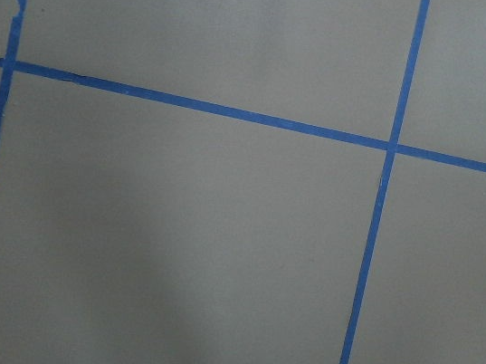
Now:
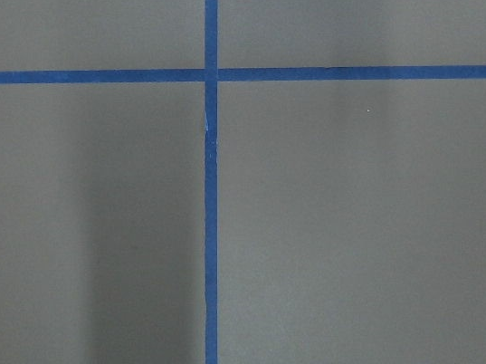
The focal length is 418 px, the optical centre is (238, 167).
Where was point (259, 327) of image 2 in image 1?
[383, 328]
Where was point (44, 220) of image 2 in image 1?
[248, 229]
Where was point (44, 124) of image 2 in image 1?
[264, 156]
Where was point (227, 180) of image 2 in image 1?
[385, 223]
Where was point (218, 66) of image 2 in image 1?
[398, 142]
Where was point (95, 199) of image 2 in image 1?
[290, 220]
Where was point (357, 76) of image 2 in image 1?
[482, 168]
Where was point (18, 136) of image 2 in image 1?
[242, 161]
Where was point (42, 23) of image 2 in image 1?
[280, 81]
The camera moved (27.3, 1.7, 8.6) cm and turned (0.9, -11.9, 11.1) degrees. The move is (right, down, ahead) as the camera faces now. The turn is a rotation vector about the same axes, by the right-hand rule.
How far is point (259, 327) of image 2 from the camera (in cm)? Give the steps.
Same point in image 1: (383, 328)
Lens distortion: small
Corrected for the turn = (383, 328) rotated by (-0.9, 11.9, -11.1) degrees = (524, 310)
Disparity in x = 524 - 259 = 265 px
Pixels from centre = 524 - 238 = 286 px
Depth = (focal length * move right - pixels from centre * move ahead) / disparity = (418 * 27.3 - 286 * 8.6) / 265 = (11411.4 - 2459.6) / 265 = 8951.8 / 265 = 33.8 cm
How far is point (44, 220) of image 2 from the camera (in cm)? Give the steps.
Same point in image 1: (248, 229)
Lens distortion: small
Corrected for the turn = (248, 229) rotated by (-0.9, 11.9, -11.1) degrees = (349, 226)
Disparity in x = 349 - 44 = 305 px
Pixels from centre = 349 - 238 = 111 px
Depth = (focal length * move right - pixels from centre * move ahead) / disparity = (418 * 27.3 - 111 * 8.6) / 305 = (11411.4 - 954.6) / 305 = 10456.8 / 305 = 34.3 cm
